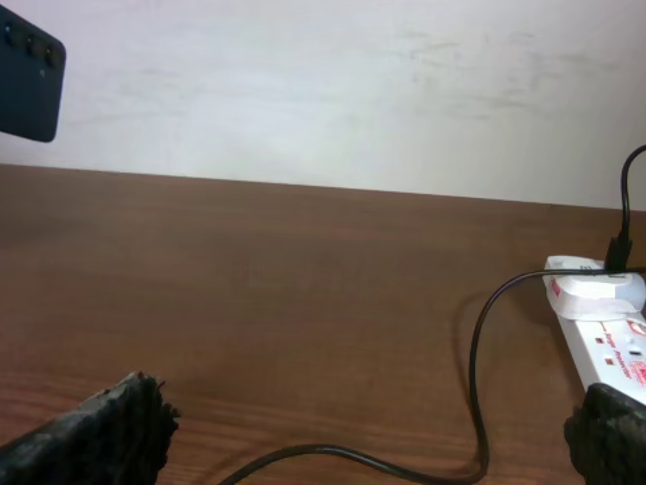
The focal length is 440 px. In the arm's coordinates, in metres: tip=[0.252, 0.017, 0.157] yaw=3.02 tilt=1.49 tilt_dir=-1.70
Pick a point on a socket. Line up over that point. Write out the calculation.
Socket: pixel (627, 357)
Spot straight below the gripper: below the picture
Gap right in the picture ≈ 0.186 m
Gap up in the picture ≈ 0.166 m
Picture right, in the arm's axes = (cos(yaw), sin(yaw)) = (cos(3.02), sin(3.02)) = (-0.993, 0.121)
Picture up, in the arm's axes = (-sin(yaw), cos(yaw)) = (-0.121, -0.993)
Move = gap right * picture right + gap up * picture up = 0.186 * (-0.993, 0.121) + 0.166 * (-0.121, -0.993) = (-0.205, -0.142) m
New position = tip + move = (0.252, 0.017) + (-0.205, -0.142) = (0.047, -0.125) m
Distance to move = sqrt((-0.205)^2 + (-0.142)^2) = 0.249 m
Lined up before the move (within 0.02 m)? 0.249 >= 0.02, so no
